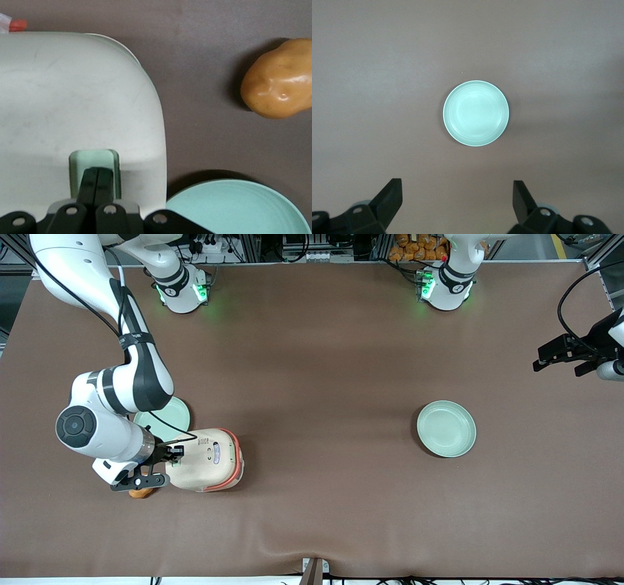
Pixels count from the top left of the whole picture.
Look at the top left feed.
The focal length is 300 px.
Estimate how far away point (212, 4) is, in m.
0.322
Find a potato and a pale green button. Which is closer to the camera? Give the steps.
Potato: pixel (288, 78), depth ≈ 27.5 cm
Pale green button: pixel (95, 164), depth ≈ 15.4 cm
Comparison: 15.4 < 27.5
Closer: pale green button
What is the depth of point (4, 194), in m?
0.156
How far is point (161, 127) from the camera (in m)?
0.167
